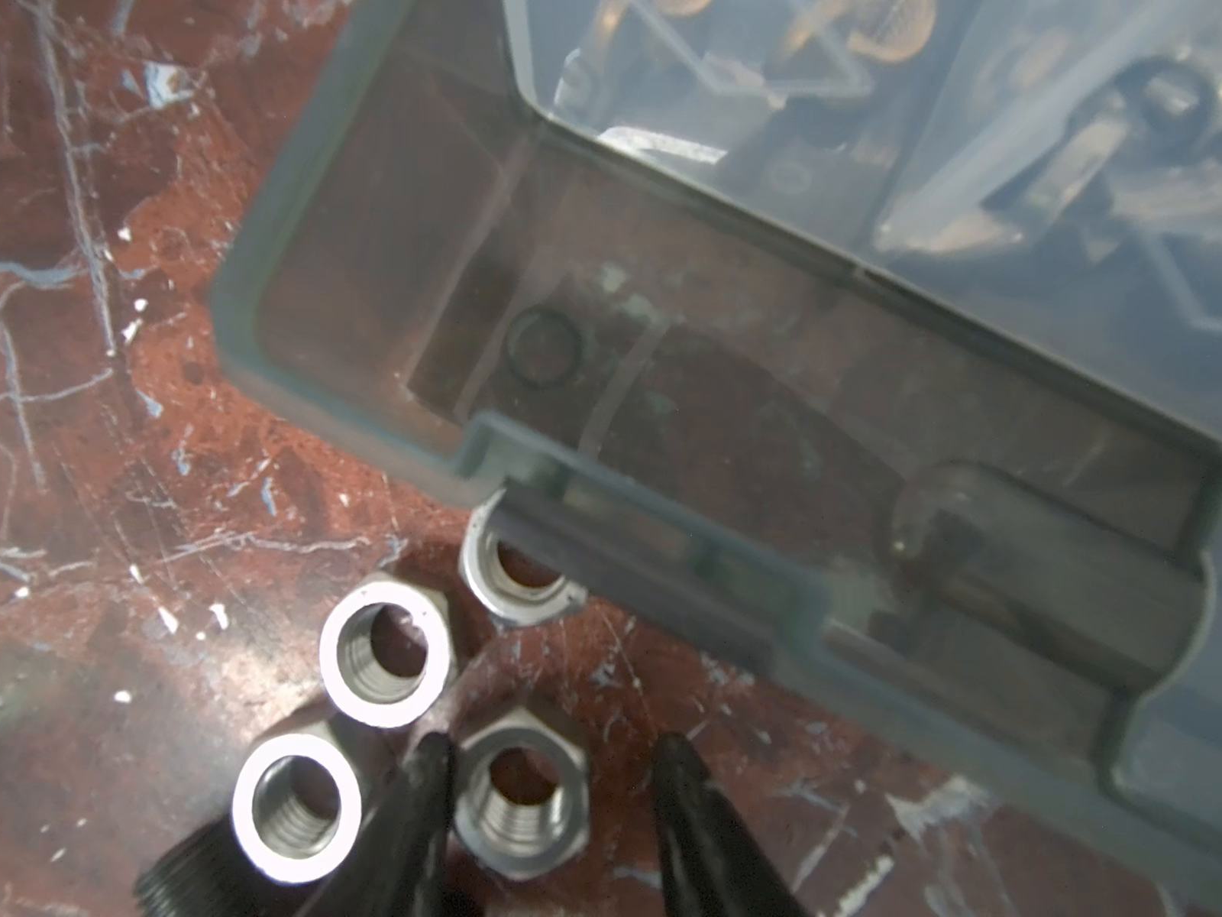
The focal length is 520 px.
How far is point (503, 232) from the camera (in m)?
0.104
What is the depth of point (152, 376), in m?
0.111
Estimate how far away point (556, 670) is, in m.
0.100
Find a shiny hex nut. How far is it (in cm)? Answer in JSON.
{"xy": [378, 695], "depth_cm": 9.2}
